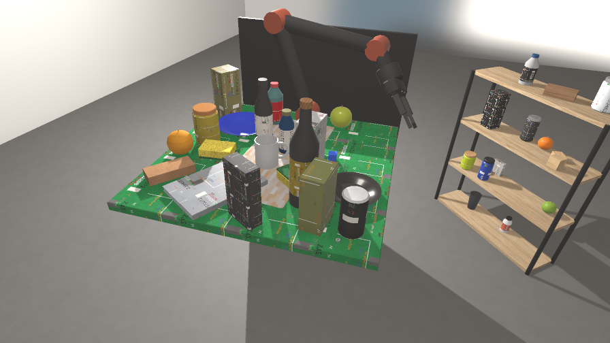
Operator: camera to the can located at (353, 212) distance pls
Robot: 0.86 m
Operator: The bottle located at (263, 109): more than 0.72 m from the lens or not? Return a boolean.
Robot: True
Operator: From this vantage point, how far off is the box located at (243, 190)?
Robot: 0.87 m
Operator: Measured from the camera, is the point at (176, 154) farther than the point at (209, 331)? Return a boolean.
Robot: False
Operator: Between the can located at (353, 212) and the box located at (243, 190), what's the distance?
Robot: 0.26 m
